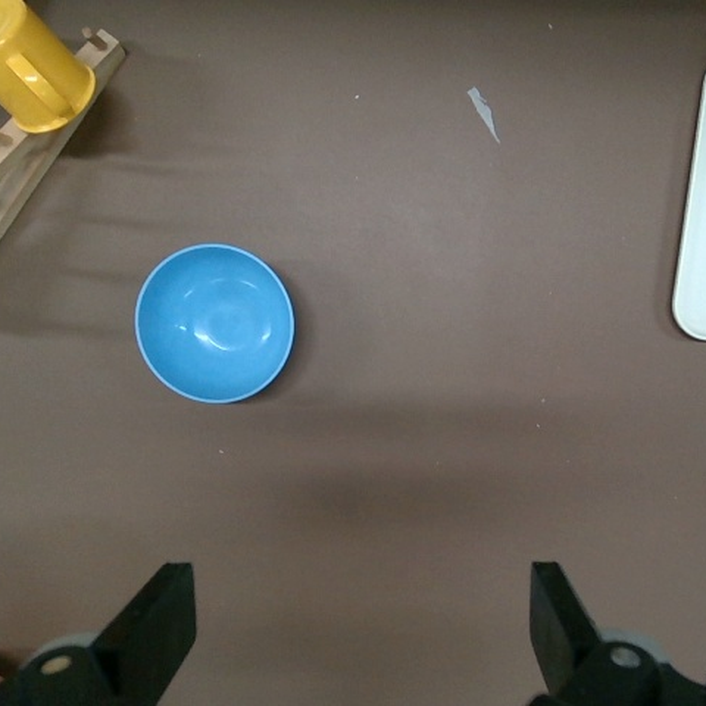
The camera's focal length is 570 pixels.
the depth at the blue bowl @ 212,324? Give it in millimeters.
518 millimeters
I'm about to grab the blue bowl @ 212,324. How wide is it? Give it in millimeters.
134 millimeters
